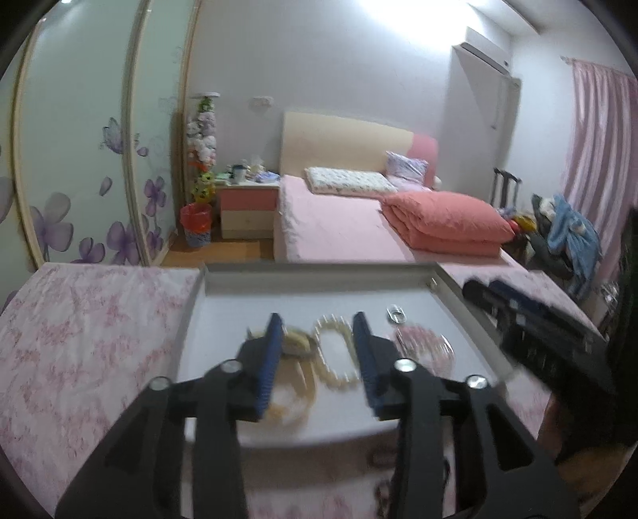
From the camera's viewpoint, the farther of pixel column 381, row 145 and pixel column 303, row 262 is pixel column 381, row 145.
The camera sees pixel column 422, row 69 at a depth of 5 ft.
Pixel column 379, row 96 lies at roughly 6 ft from the camera.
The distance from the camera to pixel column 233, row 228 comes out to 6 ft.
Along the camera's viewing axis, pixel column 481, row 86 is 6 ft out.
Pixel column 312, row 185 is at a depth of 6 ft.
